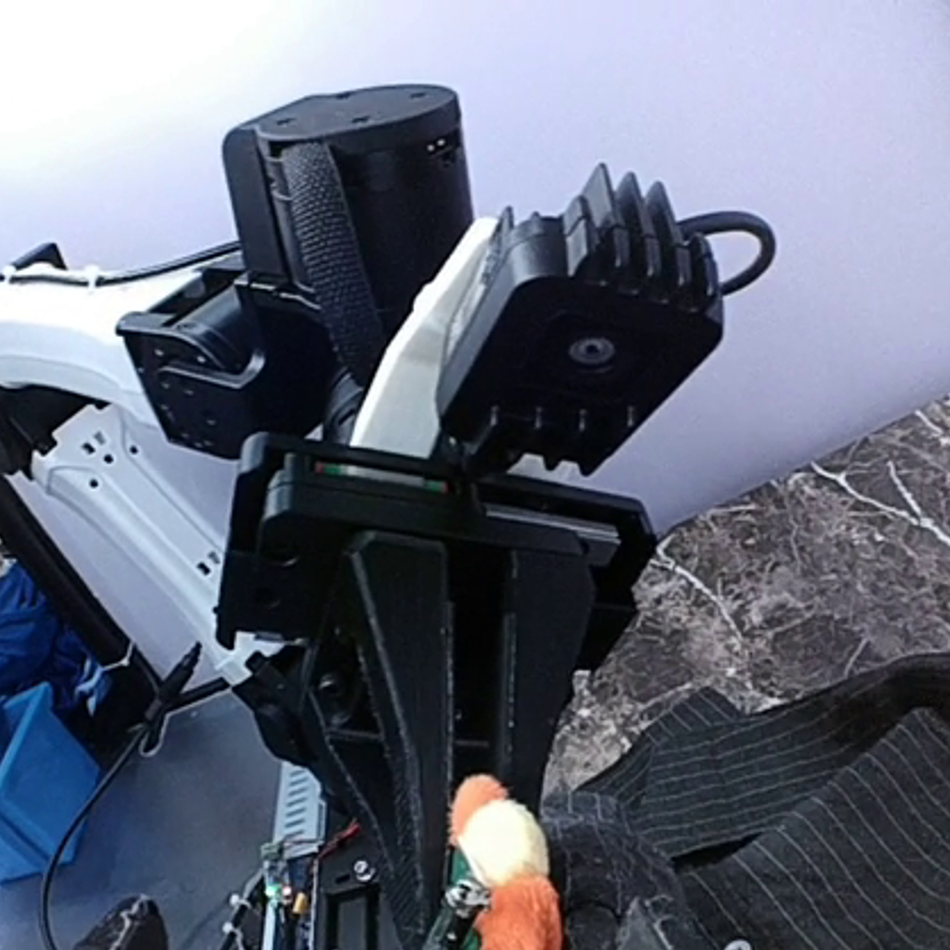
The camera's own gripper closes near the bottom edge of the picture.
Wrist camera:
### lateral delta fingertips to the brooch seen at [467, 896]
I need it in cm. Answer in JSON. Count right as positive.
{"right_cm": 1.1}

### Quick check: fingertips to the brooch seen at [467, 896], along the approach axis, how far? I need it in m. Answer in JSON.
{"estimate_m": 0.018}

